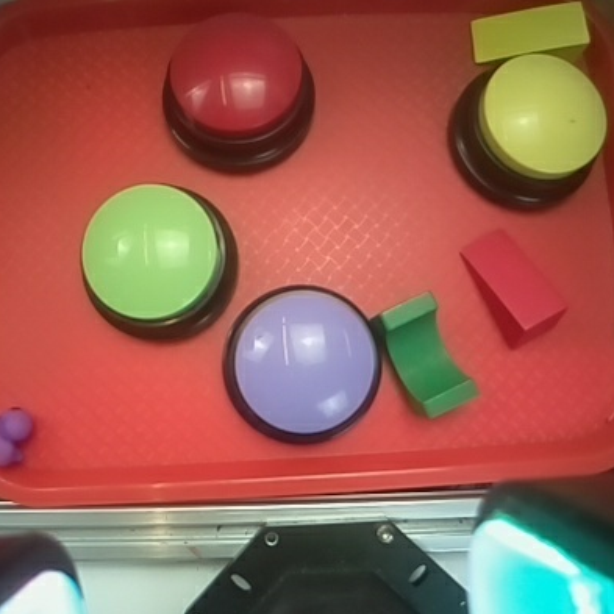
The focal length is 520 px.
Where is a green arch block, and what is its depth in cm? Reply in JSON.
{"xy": [425, 355], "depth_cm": 29.2}
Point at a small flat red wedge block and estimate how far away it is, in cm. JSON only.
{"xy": [516, 286], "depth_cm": 28.9}
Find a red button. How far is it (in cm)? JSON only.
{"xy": [239, 78], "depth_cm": 27.3}
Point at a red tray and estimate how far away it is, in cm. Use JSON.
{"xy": [356, 186], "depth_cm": 30.6}
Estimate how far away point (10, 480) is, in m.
0.302
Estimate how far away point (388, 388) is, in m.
0.303
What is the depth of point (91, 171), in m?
0.313
